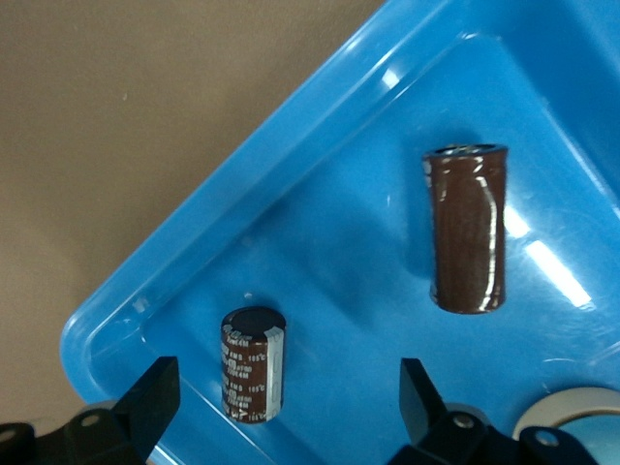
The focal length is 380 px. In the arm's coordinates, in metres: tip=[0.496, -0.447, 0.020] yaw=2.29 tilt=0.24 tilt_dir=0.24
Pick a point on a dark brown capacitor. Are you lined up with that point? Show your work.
Dark brown capacitor: pixel (253, 329)
Where the gripper would land: (298, 345)
Error right in the image: about -0.016 m
Error up in the image: about 0.021 m
Image right, in the arm's axes = (cos(yaw), sin(yaw)) = (cos(2.29), sin(2.29)) = (-0.659, 0.752)
Image up, in the arm's axes = (-sin(yaw), cos(yaw)) = (-0.752, -0.659)
Move = error right * image right + error up * image up = -0.016 * (-0.659, 0.752) + 0.021 * (-0.752, -0.659) = (-0.005, -0.026) m
Target = tip + move = (0.496, -0.447) + (-0.005, -0.026) = (0.491, -0.473) m
Distance to move = sqrt((-0.005)^2 + (-0.026)^2) = 0.026 m
Lined up (within 0.02 m)? 0.026 >= 0.02, so no
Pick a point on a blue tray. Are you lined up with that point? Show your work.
Blue tray: pixel (308, 227)
Where the gripper would land: (298, 345)
Error right in the image: about 0.007 m
Error up in the image: about 0.062 m
Image right, in the arm's axes = (cos(yaw), sin(yaw)) = (cos(2.29), sin(2.29)) = (-0.659, 0.752)
Image up, in the arm's axes = (-sin(yaw), cos(yaw)) = (-0.752, -0.659)
Move = error right * image right + error up * image up = 0.007 * (-0.659, 0.752) + 0.062 * (-0.752, -0.659) = (-0.051, -0.036) m
Target = tip + move = (0.496, -0.447) + (-0.051, -0.036) = (0.445, -0.483) m
Distance to move = sqrt((-0.051)^2 + (-0.036)^2) = 0.062 m
Lined up (within 0.02 m)? 0.062 >= 0.02, so no
